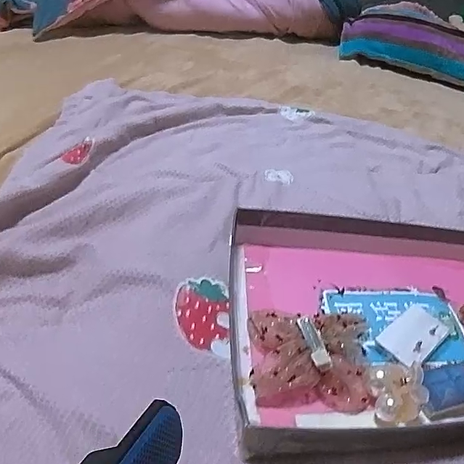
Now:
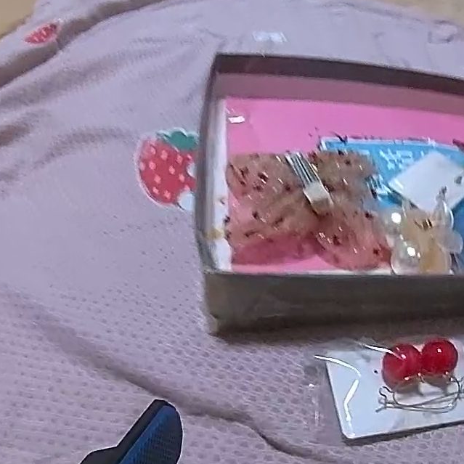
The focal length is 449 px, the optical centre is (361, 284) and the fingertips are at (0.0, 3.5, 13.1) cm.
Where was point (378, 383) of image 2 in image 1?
out of view
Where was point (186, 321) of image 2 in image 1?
[225, 450]
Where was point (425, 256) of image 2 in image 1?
[399, 407]
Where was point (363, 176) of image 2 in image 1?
[356, 334]
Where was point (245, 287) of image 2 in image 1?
[271, 434]
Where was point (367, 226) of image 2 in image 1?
[358, 381]
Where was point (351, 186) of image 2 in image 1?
[346, 348]
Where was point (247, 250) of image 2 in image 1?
[268, 394]
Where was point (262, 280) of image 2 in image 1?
[283, 431]
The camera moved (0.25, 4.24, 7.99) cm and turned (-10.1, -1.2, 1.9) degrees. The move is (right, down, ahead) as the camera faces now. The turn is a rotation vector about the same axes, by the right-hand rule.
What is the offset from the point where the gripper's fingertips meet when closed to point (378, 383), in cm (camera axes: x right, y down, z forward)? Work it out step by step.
Match in image 1: out of view, so can't triangulate
Estimated depth ≈ 18.9 cm
Right of the camera = (x − centre x) × depth ÷ focal length = (378 − 361) × 18.9 ÷ 449 = 0.7 cm
Down from the camera = (y − centre y) × depth ÷ focal length = (383 − 284) × 18.9 ÷ 449 = 4.2 cm
Offset = (right, down, depth) − fingertips = (0.7, 4.2, 18.9) − (0.0, 3.5, 13.1) = (0.7, 0.7, 5.8) cm
Is that point where the fingertips would close? no
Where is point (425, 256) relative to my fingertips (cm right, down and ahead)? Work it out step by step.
Match in image 1: (399, 407)
Lens distortion: small
Corrected for the turn = (399, 407) rotated by (10.1, 1.2, -1.9) degrees = (410, 324)
Shift in y = 324 − 256 = 68 px
Pixels from centre = 324 − 284 = 40 px
Depth = (focal length × move down − pixels from centre × move ahead) ÷ shift = (449 × 4.24 − 40 × 7.99) ÷ 68 = (1903.76 − 319.6) ÷ 68 = 1584.16 ÷ 68 = 23.3 cm
Right of the camera = (x − centre x) × depth ÷ focal length = (425 − 361) × 23.3 ÷ 449 = 3.3 cm
Down from the camera = (y − centre y) × depth ÷ focal length = (256 − 284) × 23.3 ÷ 449 = -1.5 cm
Offset = (right, down, depth) − fingertips = (3.3, -1.5, 23.3) − (0.0, 3.5, 13.1) = (3.3, -5.0, 10.2) cm
Is that point where the fingertips would close? no
